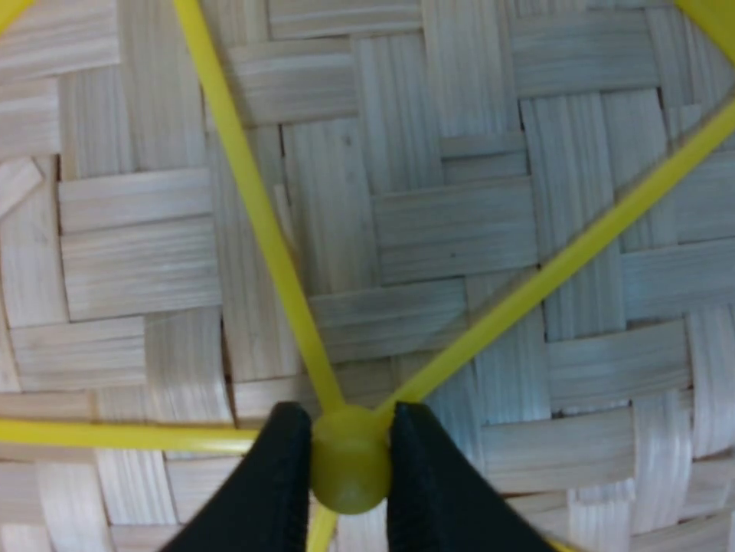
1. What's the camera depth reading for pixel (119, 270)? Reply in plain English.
Depth: 112 millimeters.
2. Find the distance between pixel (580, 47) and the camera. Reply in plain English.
Its depth is about 116 millimeters.
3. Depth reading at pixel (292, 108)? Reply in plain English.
Maybe 113 millimeters.
